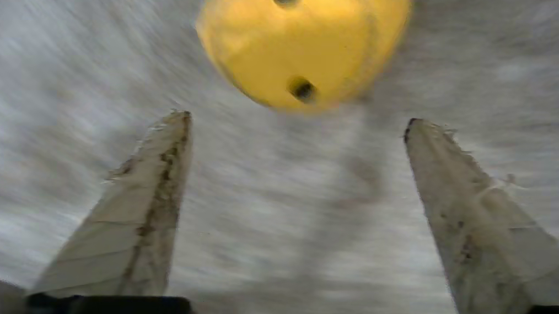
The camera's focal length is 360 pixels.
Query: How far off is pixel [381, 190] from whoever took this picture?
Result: Roughly 21.4 cm
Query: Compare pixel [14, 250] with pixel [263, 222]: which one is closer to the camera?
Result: Pixel [263, 222]
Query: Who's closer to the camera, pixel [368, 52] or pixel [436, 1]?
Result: Pixel [368, 52]
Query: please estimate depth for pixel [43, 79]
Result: Roughly 19.7 cm
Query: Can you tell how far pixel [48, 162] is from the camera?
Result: Roughly 24.5 cm
